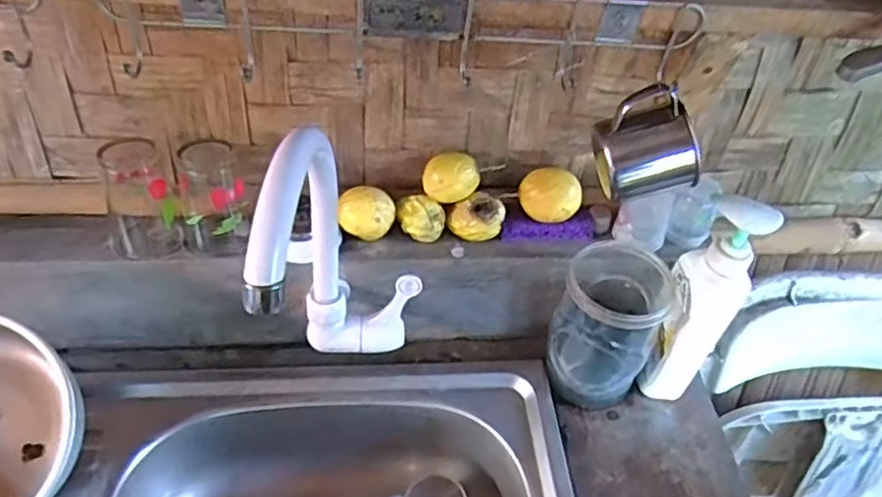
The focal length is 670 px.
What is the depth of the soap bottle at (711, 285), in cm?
63.0
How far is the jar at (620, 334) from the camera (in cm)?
66.6
